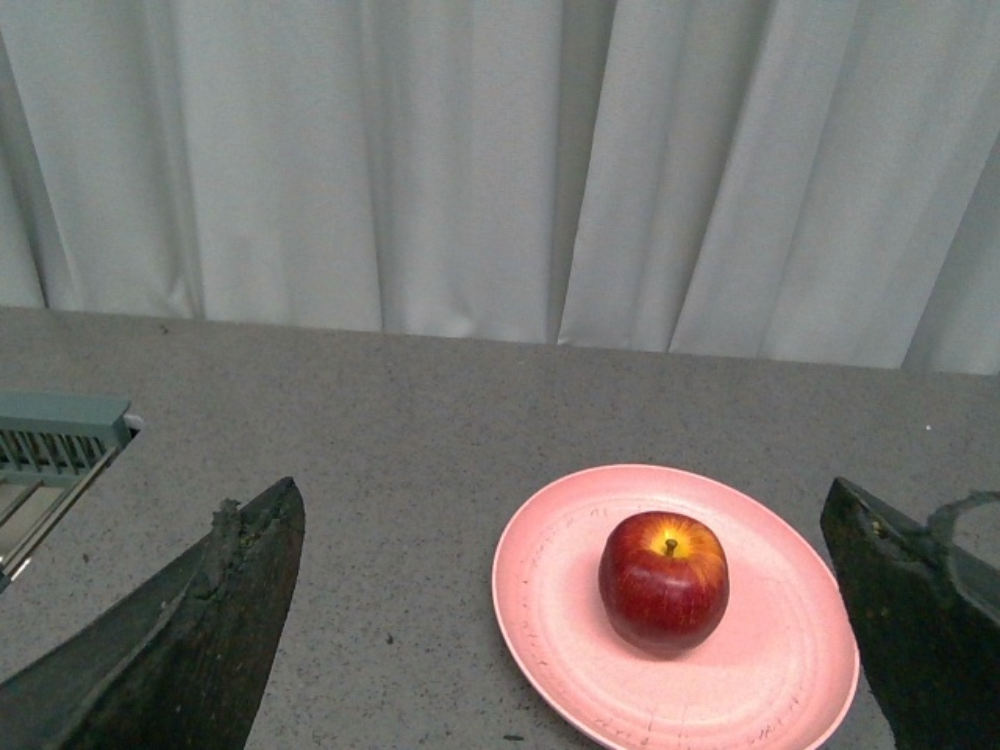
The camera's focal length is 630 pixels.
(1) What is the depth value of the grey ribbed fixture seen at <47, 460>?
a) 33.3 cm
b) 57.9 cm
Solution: b
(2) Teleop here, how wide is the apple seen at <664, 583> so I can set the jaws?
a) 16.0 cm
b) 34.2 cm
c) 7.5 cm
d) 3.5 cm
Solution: c
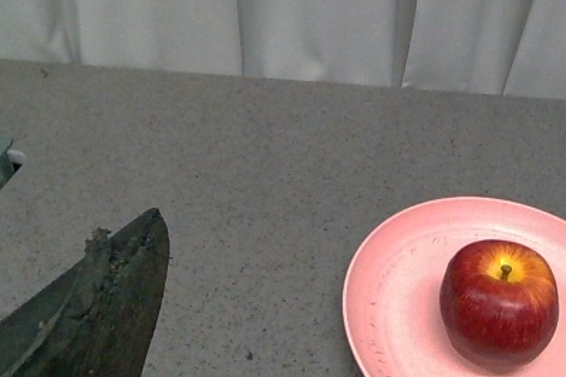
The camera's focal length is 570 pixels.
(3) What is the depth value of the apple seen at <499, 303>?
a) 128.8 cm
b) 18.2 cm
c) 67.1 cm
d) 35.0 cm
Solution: d
